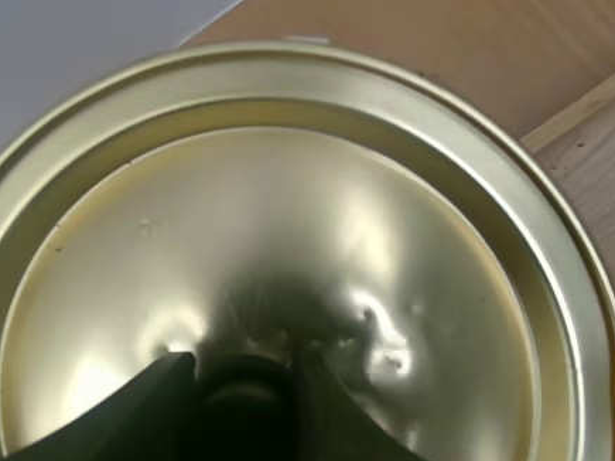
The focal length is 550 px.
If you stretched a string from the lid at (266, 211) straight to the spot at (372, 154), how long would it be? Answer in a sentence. The distance of the lid at (266, 211) from the spot at (372, 154) is about 3.0 cm.
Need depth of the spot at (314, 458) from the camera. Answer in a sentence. The spot at (314, 458) is at a depth of 7.3 cm.
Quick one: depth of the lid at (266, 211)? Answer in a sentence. The z-distance from the camera to the lid at (266, 211) is 13.8 cm.
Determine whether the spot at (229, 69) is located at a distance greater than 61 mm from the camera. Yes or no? Yes
